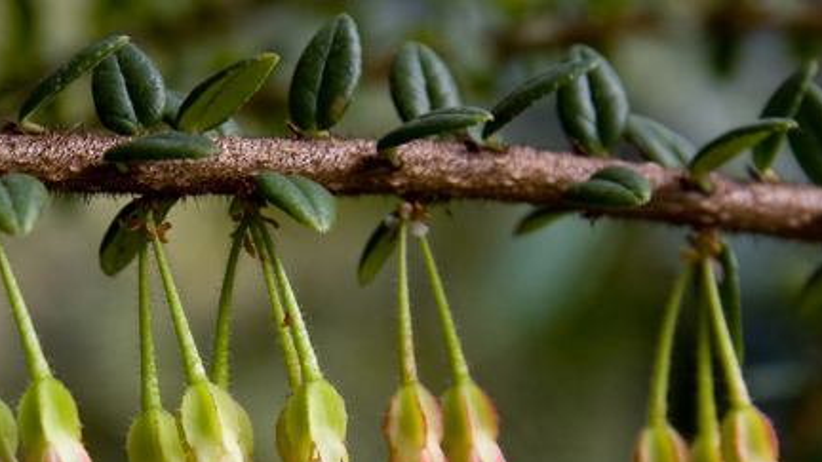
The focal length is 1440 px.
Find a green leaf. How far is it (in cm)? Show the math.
Location: (731, 297)
Opposite edges: (725, 242), (741, 362)
Size in the image = √((741 - 725)² + (362 - 242)²) = 121 px
Actual size ≈ 1.1 cm
Distance from the camera = focal length × actual size / size in the image = 1440 × 1.1 / 121 = 13.1 cm
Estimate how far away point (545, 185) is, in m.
0.12
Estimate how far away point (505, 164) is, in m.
0.12
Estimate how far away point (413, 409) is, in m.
0.13
